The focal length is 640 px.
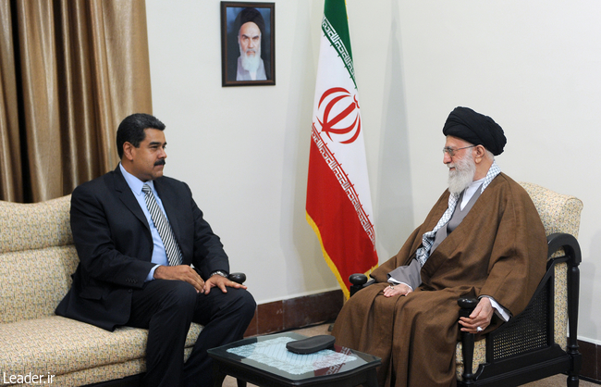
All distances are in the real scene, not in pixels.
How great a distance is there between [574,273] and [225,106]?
240 cm

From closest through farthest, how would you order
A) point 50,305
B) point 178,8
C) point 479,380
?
point 479,380
point 50,305
point 178,8

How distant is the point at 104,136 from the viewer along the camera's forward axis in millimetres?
3662

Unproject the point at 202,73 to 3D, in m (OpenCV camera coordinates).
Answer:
(-0.64, -0.78, 4.19)

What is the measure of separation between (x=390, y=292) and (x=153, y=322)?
1133 millimetres

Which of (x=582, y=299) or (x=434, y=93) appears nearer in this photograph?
(x=582, y=299)

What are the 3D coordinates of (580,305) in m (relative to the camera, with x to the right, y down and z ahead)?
(1.55, 0.62, 3.54)

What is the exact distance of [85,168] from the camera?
12.2ft

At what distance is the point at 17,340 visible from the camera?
9.14 ft

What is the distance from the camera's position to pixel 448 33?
4105mm

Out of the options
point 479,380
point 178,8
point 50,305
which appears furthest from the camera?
point 178,8

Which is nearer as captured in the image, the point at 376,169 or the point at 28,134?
the point at 28,134

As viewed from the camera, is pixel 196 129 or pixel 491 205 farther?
pixel 196 129

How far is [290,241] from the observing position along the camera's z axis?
4672mm

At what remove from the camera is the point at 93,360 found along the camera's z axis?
9.17 feet

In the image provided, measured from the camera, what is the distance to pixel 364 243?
4.28 metres

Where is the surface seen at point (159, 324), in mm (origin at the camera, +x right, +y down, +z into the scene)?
(-649, 602, 2941)

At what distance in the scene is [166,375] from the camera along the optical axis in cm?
292

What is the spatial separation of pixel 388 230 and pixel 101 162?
2089 millimetres

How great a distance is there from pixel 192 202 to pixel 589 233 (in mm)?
2191

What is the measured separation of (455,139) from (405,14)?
1533 millimetres

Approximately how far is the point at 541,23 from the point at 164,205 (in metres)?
2.32

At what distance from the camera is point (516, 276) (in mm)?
2818
